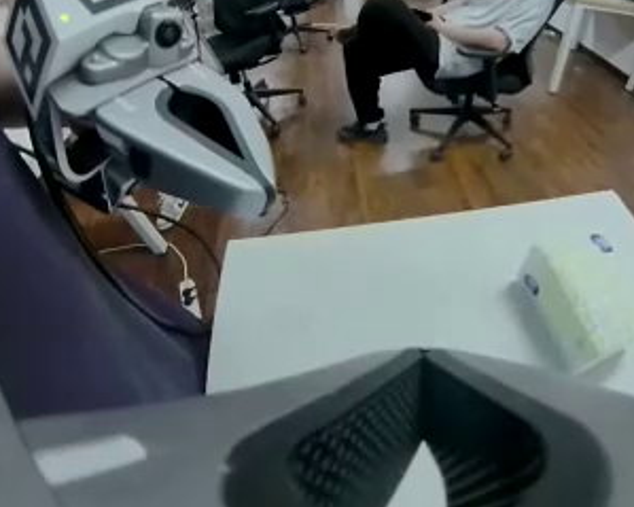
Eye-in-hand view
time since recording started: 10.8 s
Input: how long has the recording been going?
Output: 10.8 seconds
Input: What's the depth of the pale tissue pack near (594, 298) in this frame? A rough figure will do. Spell it out.
Output: twenty-three centimetres
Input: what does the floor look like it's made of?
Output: brown wood or wood-look planks
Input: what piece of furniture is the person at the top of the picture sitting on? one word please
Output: chair
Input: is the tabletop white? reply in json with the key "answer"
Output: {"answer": "yes"}
